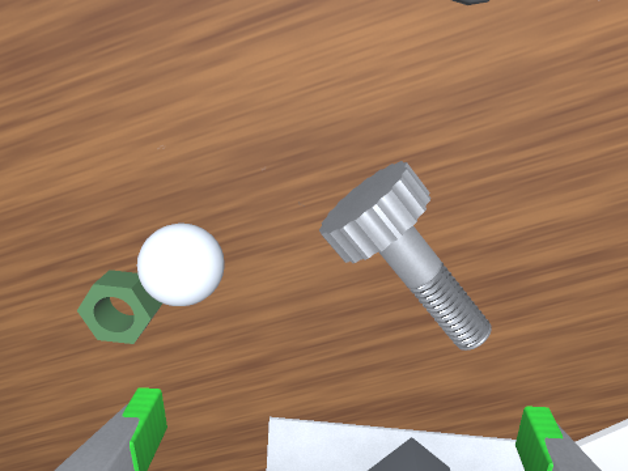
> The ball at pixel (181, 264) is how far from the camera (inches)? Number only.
6.5
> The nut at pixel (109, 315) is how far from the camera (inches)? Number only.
7.9
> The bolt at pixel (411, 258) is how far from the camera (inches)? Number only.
6.3
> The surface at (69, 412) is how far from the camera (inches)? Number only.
9.0
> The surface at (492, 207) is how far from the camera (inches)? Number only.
7.1
